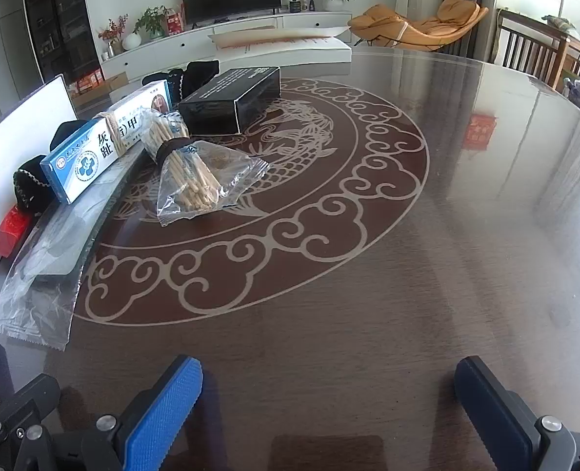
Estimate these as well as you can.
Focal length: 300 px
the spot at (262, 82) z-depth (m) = 0.25
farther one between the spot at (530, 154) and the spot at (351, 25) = spot at (351, 25)
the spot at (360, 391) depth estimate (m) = 0.10
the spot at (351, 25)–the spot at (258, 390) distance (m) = 2.19
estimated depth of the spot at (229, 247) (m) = 0.16
